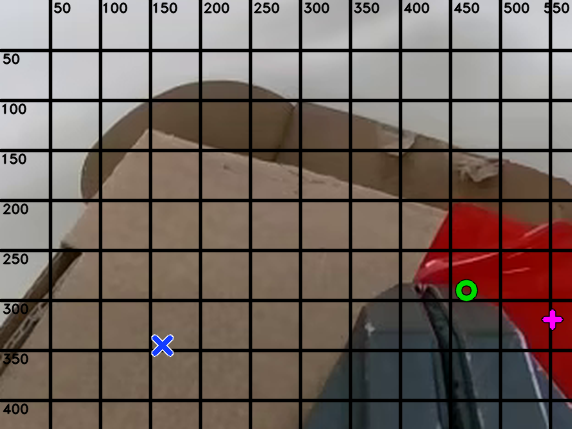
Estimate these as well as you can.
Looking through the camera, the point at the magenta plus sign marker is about 9.5 cm away.
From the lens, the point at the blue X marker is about 10.0 cm away.
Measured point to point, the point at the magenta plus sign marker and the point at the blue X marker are 5.4 cm apart.
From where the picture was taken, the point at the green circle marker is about 10.0 cm away.
